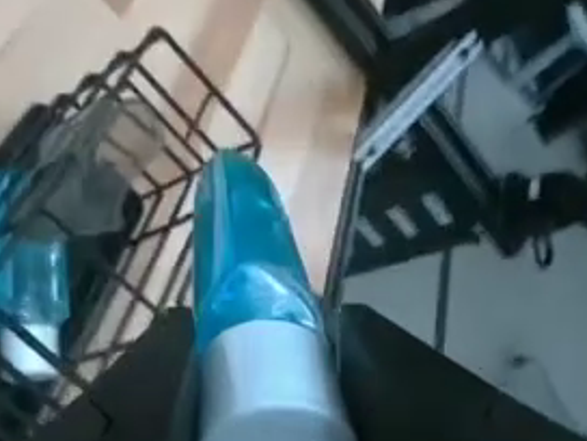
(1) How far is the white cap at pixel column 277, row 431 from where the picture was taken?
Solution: around 8.3 cm
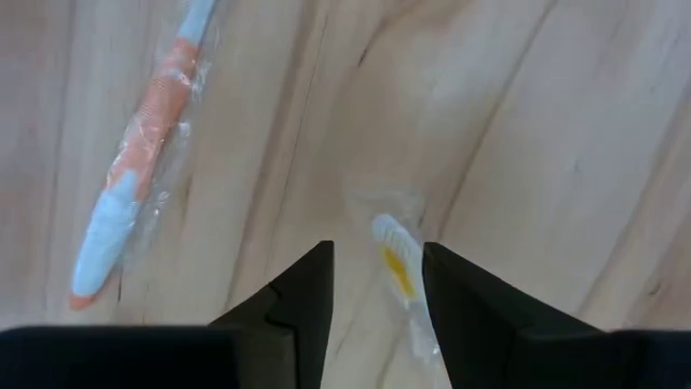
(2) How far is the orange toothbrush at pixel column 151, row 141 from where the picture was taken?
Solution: around 13.1 cm
